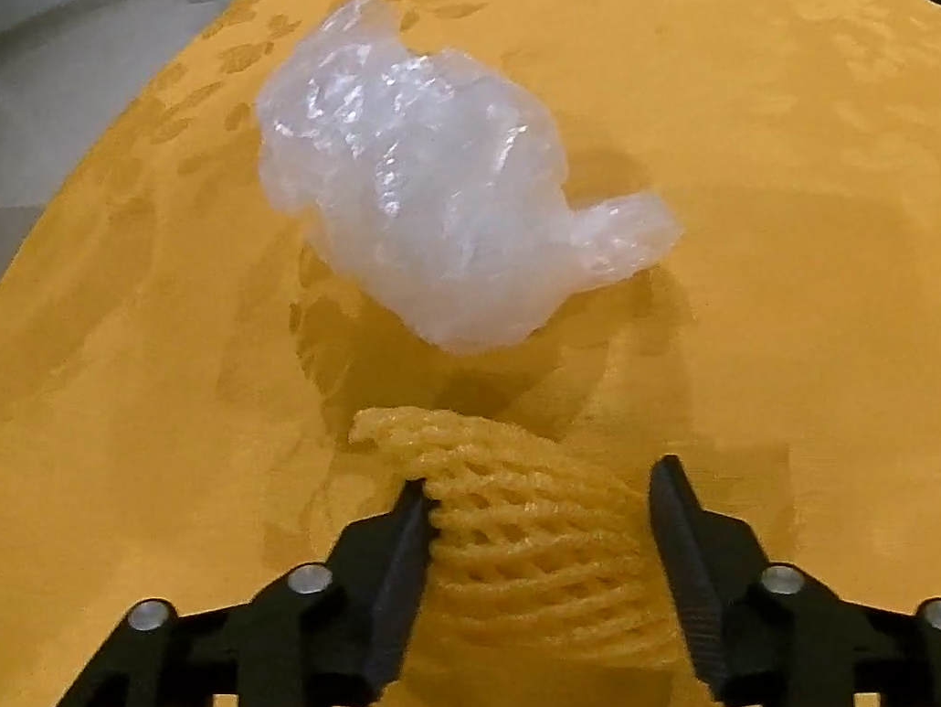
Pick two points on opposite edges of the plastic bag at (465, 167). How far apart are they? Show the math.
Physical span ≈ 6.3 cm
Opposite edges: (365, 291), (527, 92)
Span in pixels = sqrt((527 - 365)^2 + (291 - 92)^2) = 257 px
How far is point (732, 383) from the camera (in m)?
0.145
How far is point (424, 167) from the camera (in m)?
0.115
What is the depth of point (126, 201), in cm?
19.1
